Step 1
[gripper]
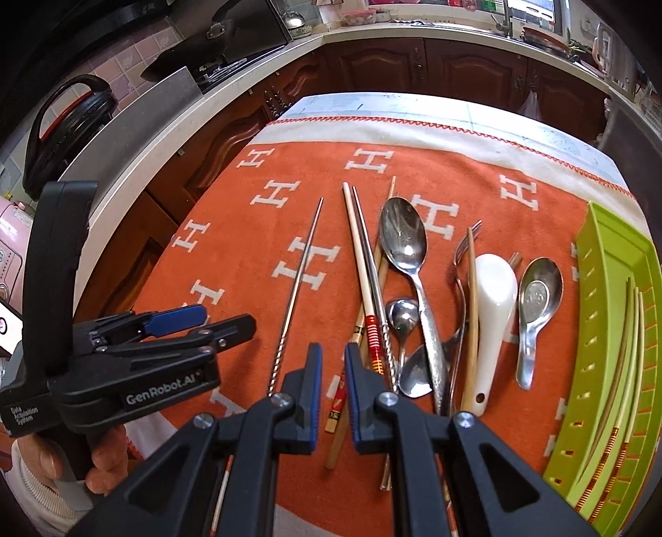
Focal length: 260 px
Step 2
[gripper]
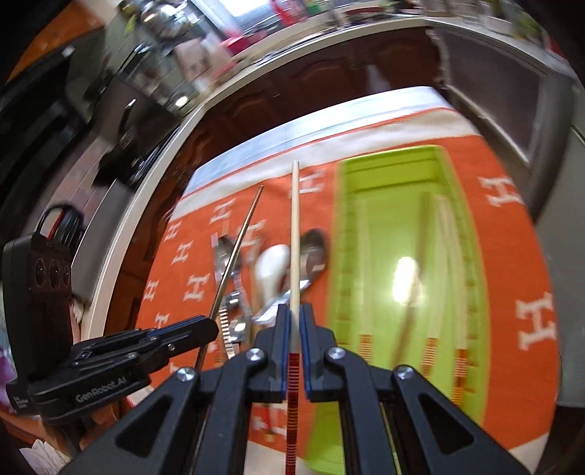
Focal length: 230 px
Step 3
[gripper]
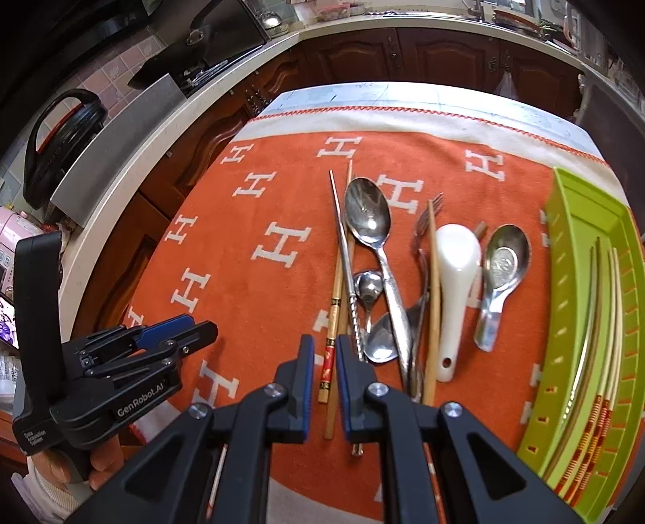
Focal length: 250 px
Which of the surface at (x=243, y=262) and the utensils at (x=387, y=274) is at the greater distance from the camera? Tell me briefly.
The surface at (x=243, y=262), by depth.

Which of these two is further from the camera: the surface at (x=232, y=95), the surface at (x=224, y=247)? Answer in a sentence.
That would be the surface at (x=232, y=95).

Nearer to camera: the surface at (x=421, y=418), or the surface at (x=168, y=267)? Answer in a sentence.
That would be the surface at (x=421, y=418).

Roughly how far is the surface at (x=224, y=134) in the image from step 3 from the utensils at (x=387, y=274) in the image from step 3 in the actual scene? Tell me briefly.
About 525 millimetres apart.

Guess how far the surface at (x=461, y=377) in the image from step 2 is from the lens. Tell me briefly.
Roughly 119 millimetres.

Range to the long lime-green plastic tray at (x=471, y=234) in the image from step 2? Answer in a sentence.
The long lime-green plastic tray at (x=471, y=234) in the image from step 2 sits about 131 millimetres away.

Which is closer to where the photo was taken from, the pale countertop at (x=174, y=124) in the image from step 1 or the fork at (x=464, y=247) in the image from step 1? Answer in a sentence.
That's the fork.

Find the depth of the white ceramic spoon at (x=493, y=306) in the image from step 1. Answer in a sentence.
It's roughly 144 millimetres from the lens.

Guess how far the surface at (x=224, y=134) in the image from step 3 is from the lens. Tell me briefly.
Maybe 473 millimetres.

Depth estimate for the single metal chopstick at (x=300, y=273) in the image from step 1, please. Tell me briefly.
214 millimetres.

